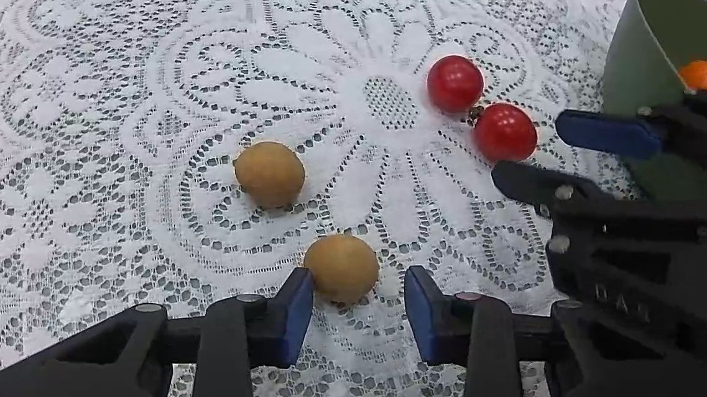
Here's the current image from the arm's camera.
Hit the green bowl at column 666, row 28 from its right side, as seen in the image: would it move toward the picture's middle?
Yes

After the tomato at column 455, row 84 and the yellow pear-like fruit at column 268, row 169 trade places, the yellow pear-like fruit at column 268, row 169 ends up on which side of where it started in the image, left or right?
Right

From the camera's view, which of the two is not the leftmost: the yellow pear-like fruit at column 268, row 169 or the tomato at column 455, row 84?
The tomato

